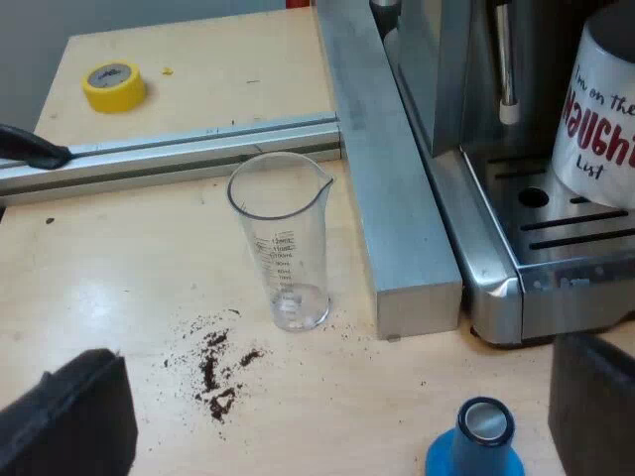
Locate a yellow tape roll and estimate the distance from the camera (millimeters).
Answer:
(114, 85), 572 millimeters

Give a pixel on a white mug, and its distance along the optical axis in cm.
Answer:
[600,119], 33.5 cm

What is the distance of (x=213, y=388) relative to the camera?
0.371m

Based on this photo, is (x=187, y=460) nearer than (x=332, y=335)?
Yes

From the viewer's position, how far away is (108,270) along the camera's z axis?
447 millimetres

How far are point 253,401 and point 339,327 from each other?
0.073 meters

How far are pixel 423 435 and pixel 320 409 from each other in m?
0.061

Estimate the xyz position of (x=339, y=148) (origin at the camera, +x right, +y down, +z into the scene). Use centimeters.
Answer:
(1.2, -8.7, 50.1)

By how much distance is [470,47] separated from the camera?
365mm

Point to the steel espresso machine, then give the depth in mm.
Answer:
[447, 89], 386 mm

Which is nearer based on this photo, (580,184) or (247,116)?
(580,184)

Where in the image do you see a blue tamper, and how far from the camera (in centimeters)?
[481, 441], 26.1 centimeters

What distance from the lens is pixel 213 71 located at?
0.619 metres

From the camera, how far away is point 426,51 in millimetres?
399

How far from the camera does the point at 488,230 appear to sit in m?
0.368

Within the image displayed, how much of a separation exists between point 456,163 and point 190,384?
228mm

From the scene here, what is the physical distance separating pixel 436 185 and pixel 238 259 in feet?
0.498

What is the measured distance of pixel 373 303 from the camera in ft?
1.242

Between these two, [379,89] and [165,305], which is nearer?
[165,305]

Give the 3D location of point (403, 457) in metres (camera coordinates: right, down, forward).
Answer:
(0.043, 0.112, 0.332)

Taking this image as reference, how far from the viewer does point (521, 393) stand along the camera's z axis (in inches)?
13.85

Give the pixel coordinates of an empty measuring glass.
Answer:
(283, 238)

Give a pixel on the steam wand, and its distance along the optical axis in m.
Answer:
[507,69], 0.369 m
